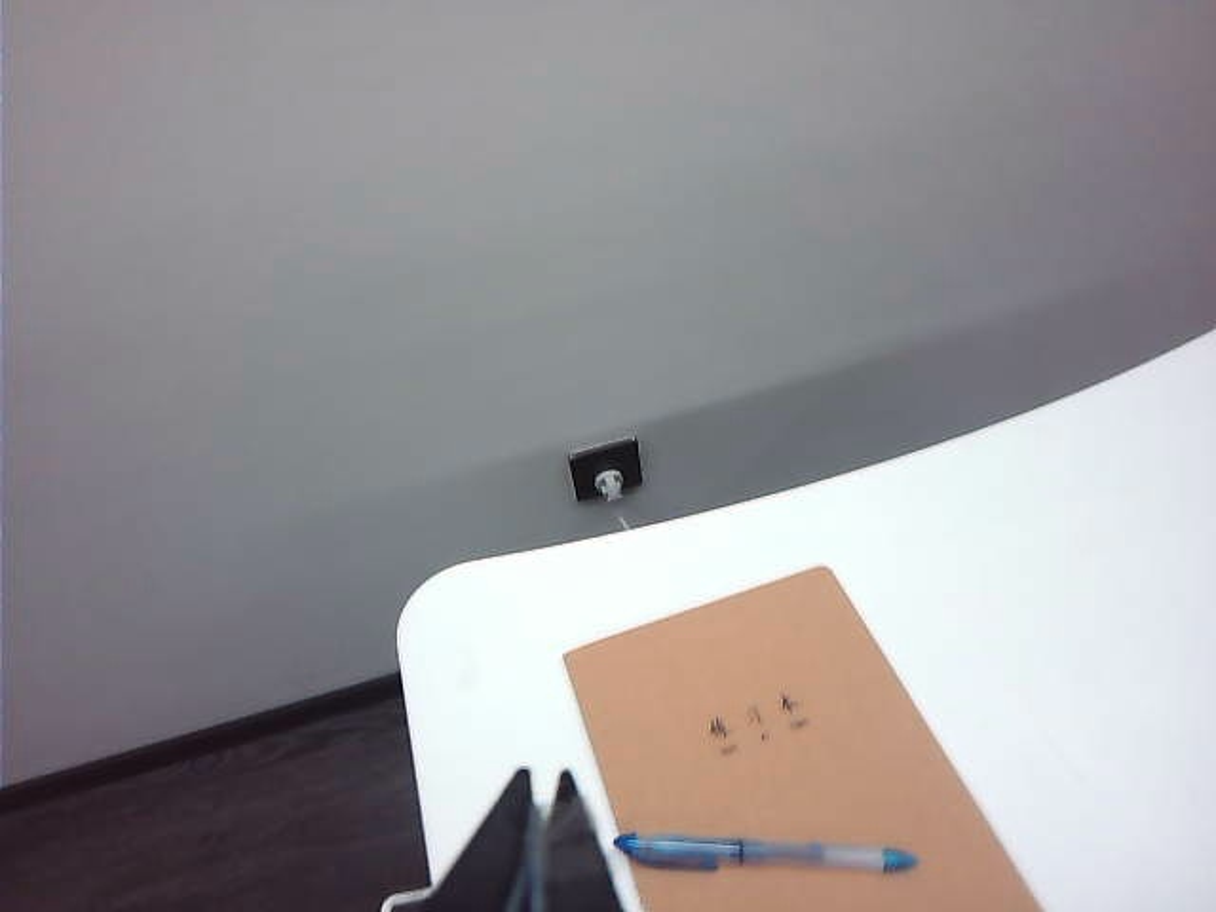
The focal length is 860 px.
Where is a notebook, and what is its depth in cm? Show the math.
Location: (753, 713)
Edges: (642, 833), (932, 736)
Size in pixels = √((932 - 642)² + (833 - 736)²) = 306 px
Physical size ≈ 16.9 cm
Depth = focal length · physical size / size in pixels = 860 · 16.9 / 306 = 47.5 cm
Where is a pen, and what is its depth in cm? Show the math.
Location: (698, 854)
Edges: (618, 848), (913, 864)
Size in pixels = √((913 - 618)² + (864 - 848)²) = 295 px
Physical size ≈ 14.9 cm
Depth = focal length · physical size / size in pixels = 860 · 14.9 / 295 = 43.4 cm
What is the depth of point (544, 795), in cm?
48.4
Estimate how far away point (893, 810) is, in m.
0.456
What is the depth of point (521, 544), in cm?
112.6
